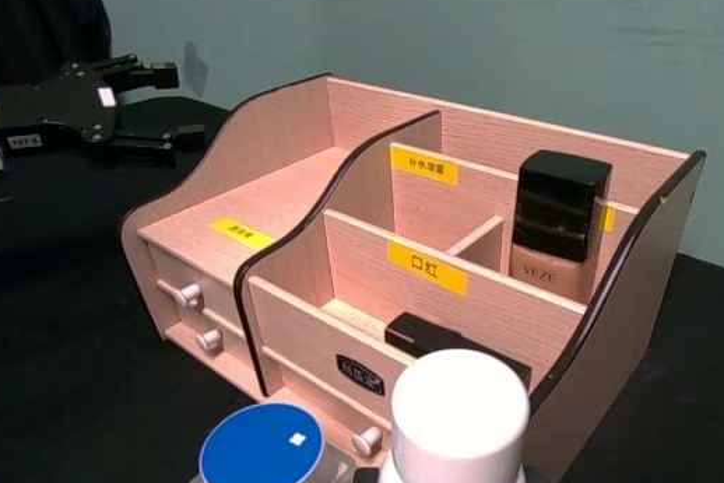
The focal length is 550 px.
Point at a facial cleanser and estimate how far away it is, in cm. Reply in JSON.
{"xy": [454, 473], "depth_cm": 12.3}
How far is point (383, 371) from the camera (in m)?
0.24
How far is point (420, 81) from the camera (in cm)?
56.2
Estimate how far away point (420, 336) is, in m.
0.28
